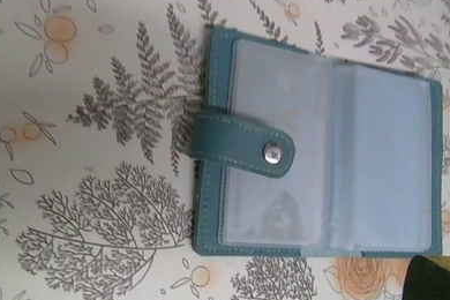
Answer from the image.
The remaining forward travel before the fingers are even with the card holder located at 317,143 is 12.6 centimeters.
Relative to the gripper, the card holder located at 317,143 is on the right.
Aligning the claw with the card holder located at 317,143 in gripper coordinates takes 6.8 centimeters right and 3.8 centimeters down.
